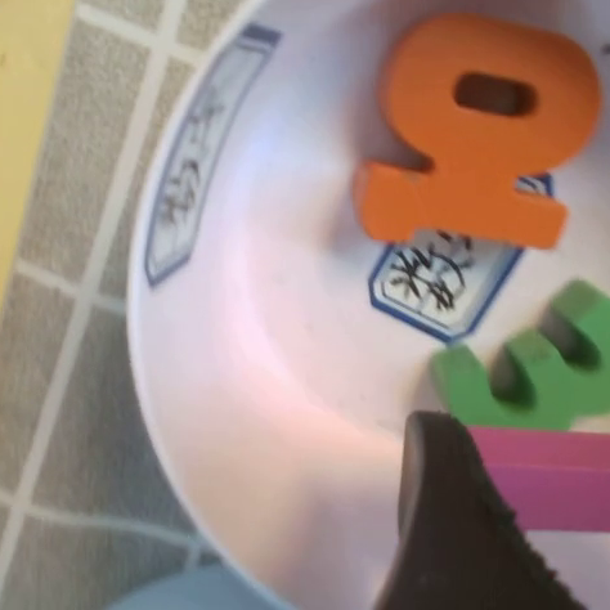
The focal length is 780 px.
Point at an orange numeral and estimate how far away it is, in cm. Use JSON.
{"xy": [478, 122], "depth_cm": 13.0}
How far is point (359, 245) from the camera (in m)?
0.14
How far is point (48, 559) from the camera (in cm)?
15.5
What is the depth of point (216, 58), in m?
0.09
